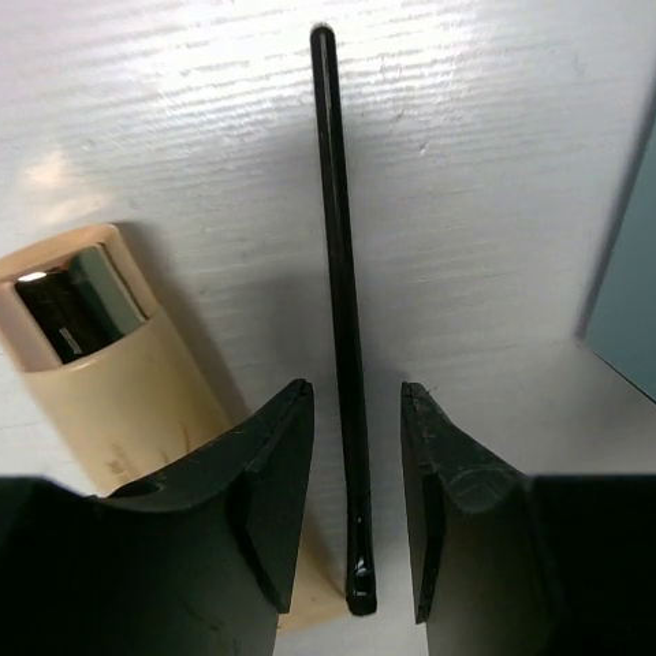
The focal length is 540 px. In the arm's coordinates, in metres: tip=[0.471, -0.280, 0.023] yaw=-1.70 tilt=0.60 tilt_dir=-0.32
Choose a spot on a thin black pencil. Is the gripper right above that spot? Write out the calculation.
Thin black pencil: pixel (328, 116)
Where the gripper would land: (354, 388)
Offset right in the image ~ -0.005 m
Offset up in the image ~ 0.072 m
Image right, in the arm's axes = (cos(yaw), sin(yaw)) = (cos(-1.70), sin(-1.70)) = (-0.129, -0.992)
Image up, in the arm's axes = (-sin(yaw), cos(yaw)) = (0.992, -0.129)
Move = offset right * image right + offset up * image up = -0.005 * (-0.129, -0.992) + 0.072 * (0.992, -0.129) = (0.072, -0.004) m
Target = tip + move = (0.471, -0.280) + (0.072, -0.004) = (0.543, -0.284) m
Length of the move = sqrt(0.072**2 + (-0.004)**2) = 0.072 m
Lined up (within 0.02 m)? 0.072 >= 0.02, so no
